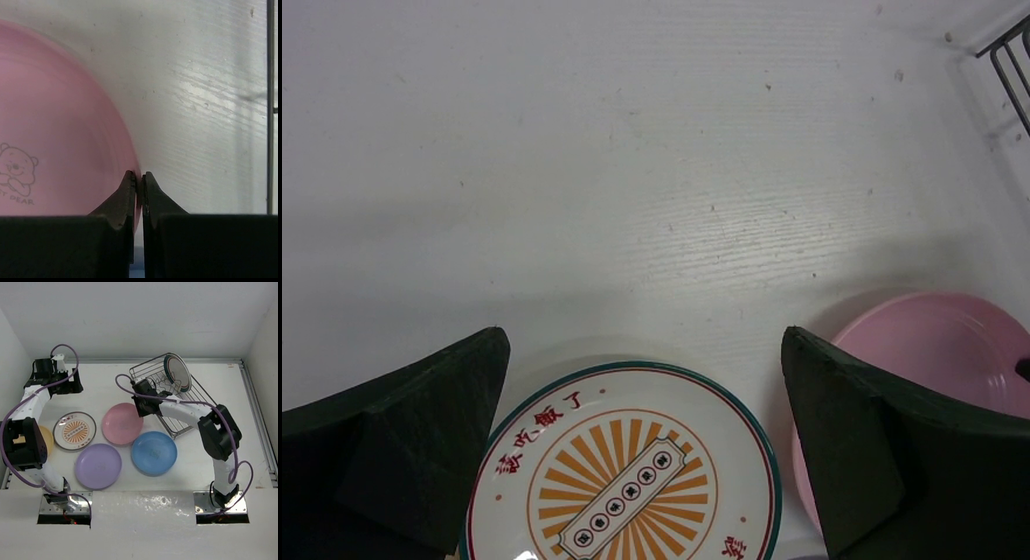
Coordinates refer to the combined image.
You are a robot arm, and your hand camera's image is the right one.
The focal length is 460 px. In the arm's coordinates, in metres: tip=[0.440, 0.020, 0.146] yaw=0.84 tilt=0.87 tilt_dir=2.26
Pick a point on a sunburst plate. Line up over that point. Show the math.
Sunburst plate: at (621, 467)
Spot straight below the gripper: (610, 305)
Error right in the image ≈ 0.006 m
Error up in the image ≈ -0.104 m
Image right, in the arm's axes = (cos(yaw), sin(yaw)) = (cos(0.84), sin(0.84)) = (0.667, 0.745)
Image up, in the arm's axes = (-sin(yaw), cos(yaw)) = (-0.745, 0.667)
Move = error right × image right + error up × image up = 0.006 × (0.667, 0.745) + (-0.104) × (-0.745, 0.667) = (0.081, -0.065) m
Goal = tip + move = (0.440, 0.020) + (0.081, -0.065) = (0.521, -0.045) m
Distance to move = √(0.081² + (-0.065)²) = 0.104 m
Lined up to begin with (within 0.02 m)? 0.104 ≥ 0.02, so no
